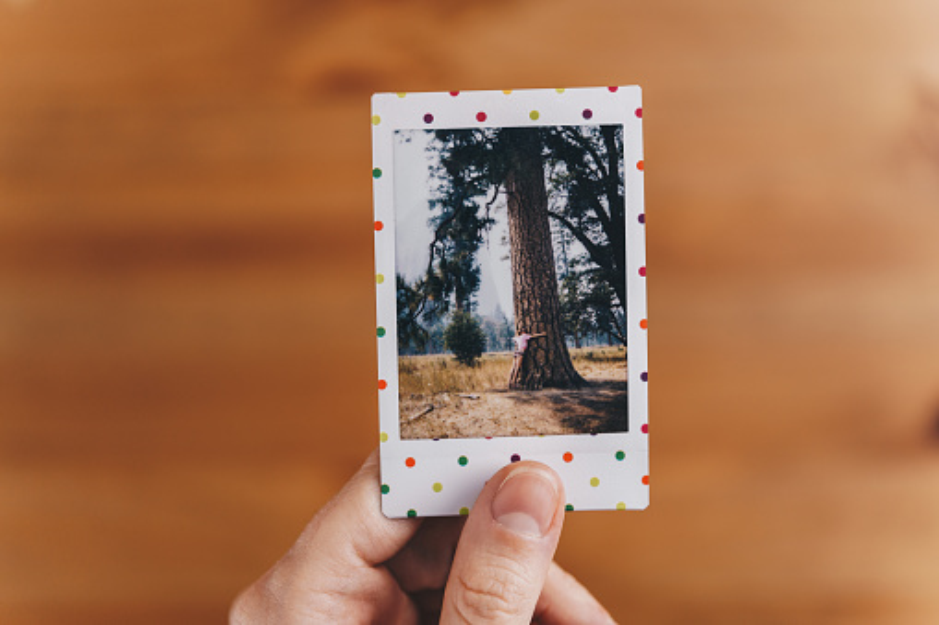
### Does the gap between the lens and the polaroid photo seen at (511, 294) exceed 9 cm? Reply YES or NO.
YES

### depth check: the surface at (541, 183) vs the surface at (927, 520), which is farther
the surface at (927, 520)

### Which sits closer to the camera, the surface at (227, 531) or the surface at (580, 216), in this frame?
the surface at (580, 216)

